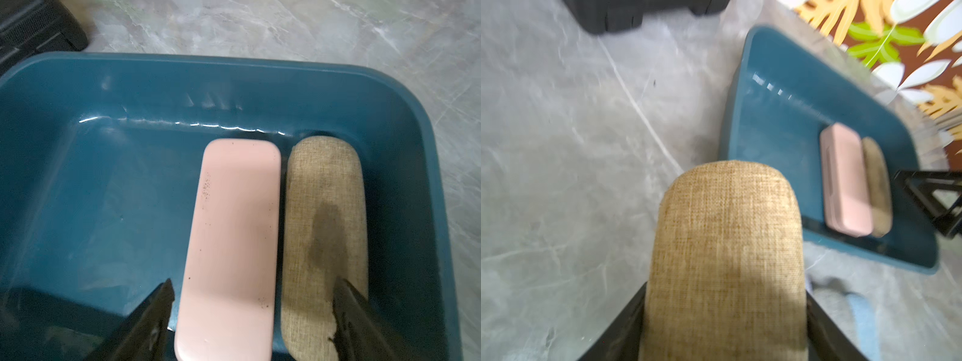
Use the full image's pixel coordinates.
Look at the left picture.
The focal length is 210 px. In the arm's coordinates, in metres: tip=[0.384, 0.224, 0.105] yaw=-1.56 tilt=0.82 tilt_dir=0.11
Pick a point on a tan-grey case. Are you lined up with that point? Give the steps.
Tan-grey case: at (323, 216)
Where the gripper would land if lowered vertically: (257, 281)
Error right in the image: about 0.050 m
Error up in the image: about 0.042 m
Image right, in the arm's axes = (cos(yaw), sin(yaw)) = (cos(-1.56), sin(-1.56)) = (0.011, -1.000)
Image up, in the arm's axes = (-sin(yaw), cos(yaw)) = (1.000, 0.011)
Move = error right * image right + error up * image up = 0.050 * (0.011, -1.000) + 0.042 * (1.000, 0.011) = (0.043, -0.050) m
Target = tip + move = (0.384, 0.224) + (0.043, -0.050) = (0.427, 0.174) m
Length of the move = sqrt(0.043^2 + (-0.050)^2) = 0.066 m
Lined up (within 0.02 m)? 0.066 >= 0.02, so no
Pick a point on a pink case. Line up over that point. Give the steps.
Pink case: at (235, 232)
Where the gripper would land if lowered vertically: (257, 281)
Error right in the image: about -0.017 m
Error up in the image: about 0.032 m
Image right, in the arm's axes = (cos(yaw), sin(yaw)) = (cos(-1.56), sin(-1.56)) = (0.011, -1.000)
Image up, in the arm's axes = (-sin(yaw), cos(yaw)) = (1.000, 0.011)
Move = error right * image right + error up * image up = -0.017 * (0.011, -1.000) + 0.032 * (1.000, 0.011) = (0.032, 0.017) m
Target = tip + move = (0.384, 0.224) + (0.032, 0.017) = (0.416, 0.241) m
Length of the move = sqrt(0.032^2 + 0.017^2) = 0.036 m
Already lined up (within 0.02 m)? 0.036 >= 0.02, so no
